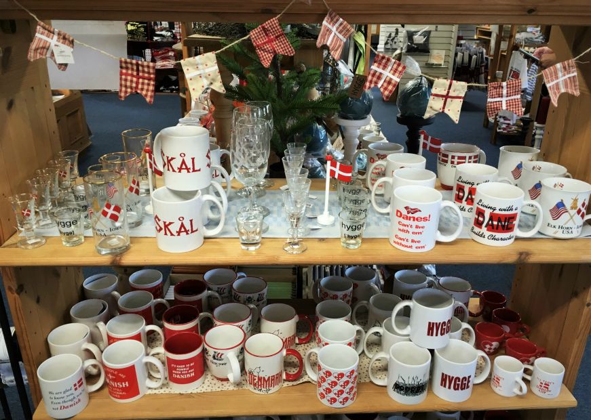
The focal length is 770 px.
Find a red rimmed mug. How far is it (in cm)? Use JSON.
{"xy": [510, 322], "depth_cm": 143.7}
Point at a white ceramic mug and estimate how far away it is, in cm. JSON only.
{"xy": [429, 318], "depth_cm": 126.3}
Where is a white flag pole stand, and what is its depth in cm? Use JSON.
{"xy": [326, 214], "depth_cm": 126.7}
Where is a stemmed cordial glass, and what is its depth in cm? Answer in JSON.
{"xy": [294, 219], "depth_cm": 119.2}
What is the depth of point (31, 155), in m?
1.247
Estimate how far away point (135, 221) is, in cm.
124.5
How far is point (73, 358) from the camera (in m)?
1.270
